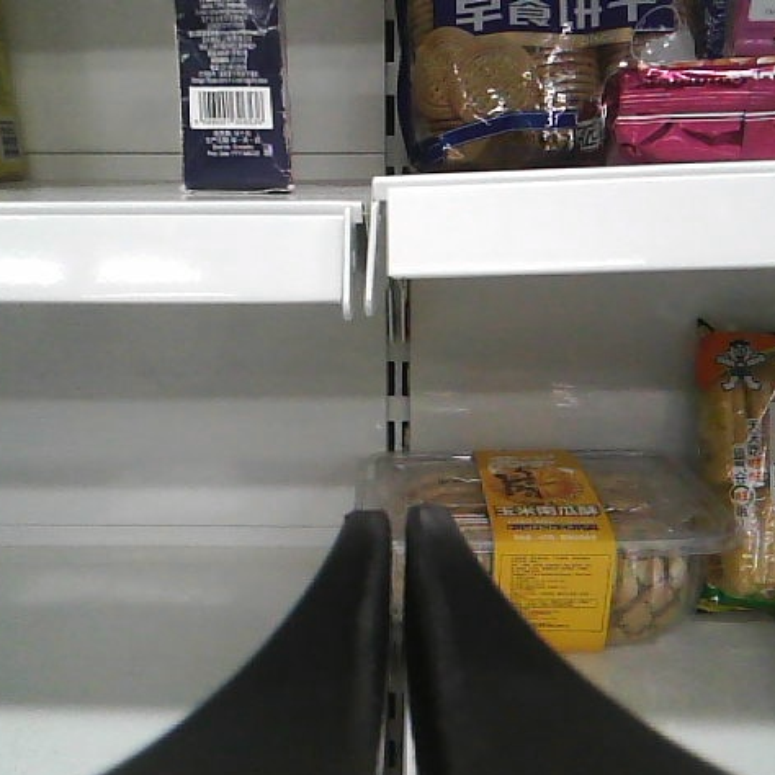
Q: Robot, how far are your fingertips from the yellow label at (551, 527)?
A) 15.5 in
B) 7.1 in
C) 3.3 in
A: A
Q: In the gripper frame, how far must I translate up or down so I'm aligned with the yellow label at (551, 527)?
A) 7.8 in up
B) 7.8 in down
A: B
